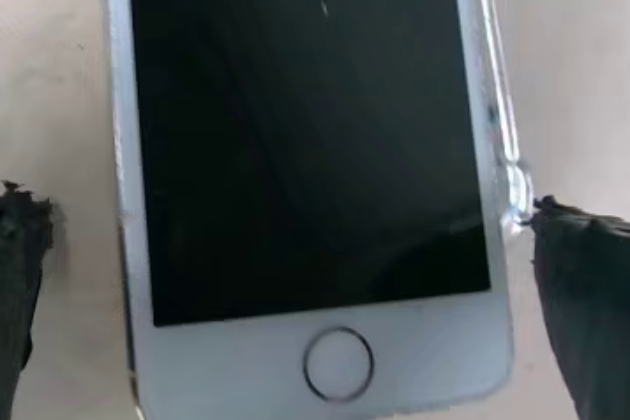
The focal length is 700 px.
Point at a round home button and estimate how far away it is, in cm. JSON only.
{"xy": [339, 357], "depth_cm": 9.7}
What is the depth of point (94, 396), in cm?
10.5
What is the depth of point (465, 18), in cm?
10.5
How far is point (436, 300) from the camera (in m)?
0.10
